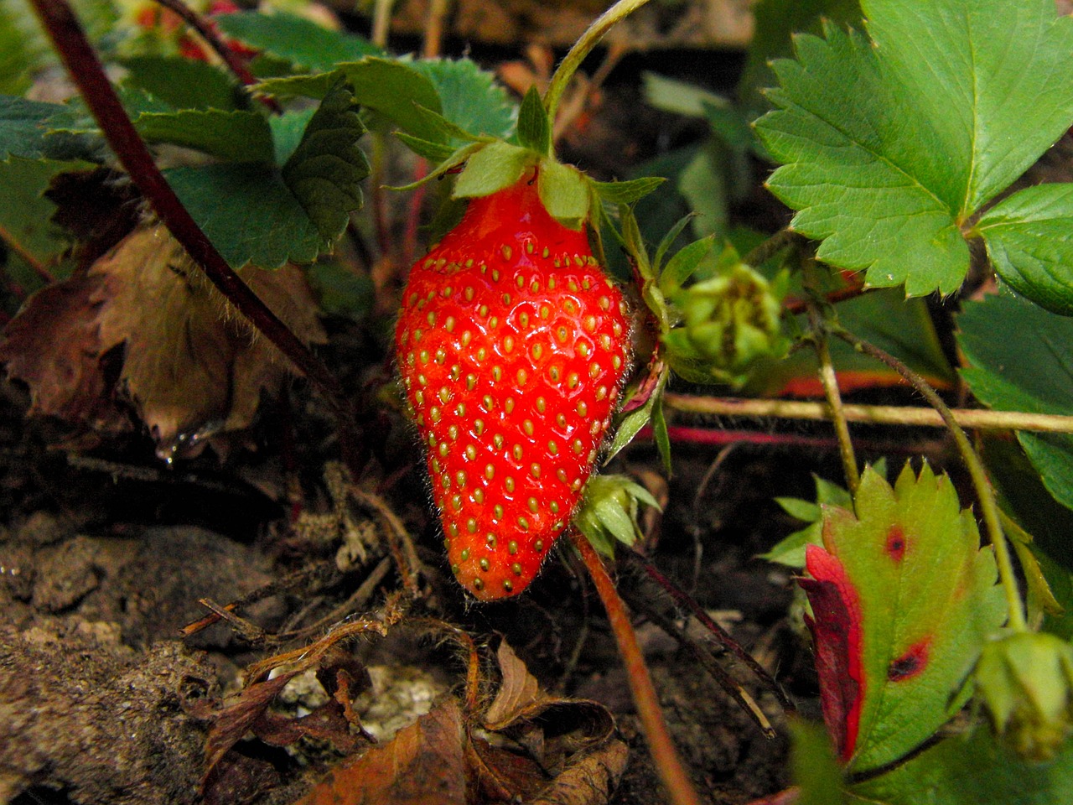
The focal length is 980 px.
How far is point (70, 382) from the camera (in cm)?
10.4
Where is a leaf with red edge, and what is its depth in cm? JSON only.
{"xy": [899, 614], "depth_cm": 8.4}
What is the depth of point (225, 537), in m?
0.114
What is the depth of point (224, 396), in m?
0.105
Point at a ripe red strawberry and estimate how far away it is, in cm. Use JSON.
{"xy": [509, 380], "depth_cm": 8.6}
